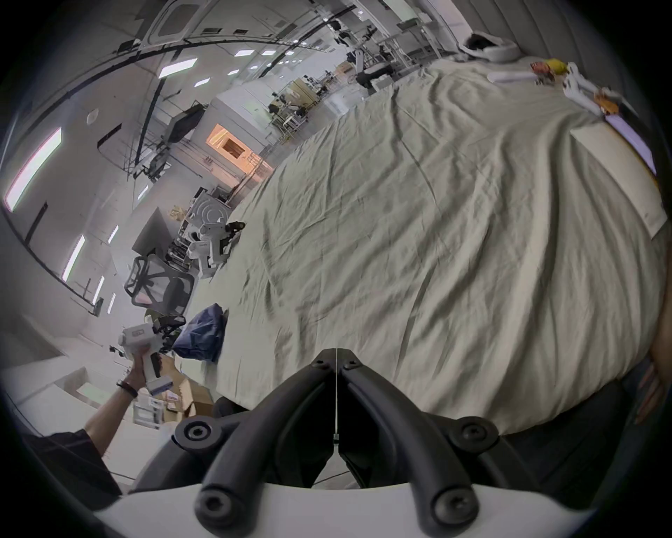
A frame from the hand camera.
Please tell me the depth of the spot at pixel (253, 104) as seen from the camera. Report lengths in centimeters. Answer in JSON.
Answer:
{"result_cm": 480.7}
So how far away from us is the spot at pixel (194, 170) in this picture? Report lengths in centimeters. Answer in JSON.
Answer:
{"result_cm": 551.1}
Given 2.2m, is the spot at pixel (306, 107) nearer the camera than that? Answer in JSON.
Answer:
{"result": false}
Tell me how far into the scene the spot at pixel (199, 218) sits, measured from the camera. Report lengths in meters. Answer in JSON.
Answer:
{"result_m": 2.228}
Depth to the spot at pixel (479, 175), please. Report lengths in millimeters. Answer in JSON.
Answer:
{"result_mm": 205}
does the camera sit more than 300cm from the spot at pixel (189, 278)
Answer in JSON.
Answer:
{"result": false}
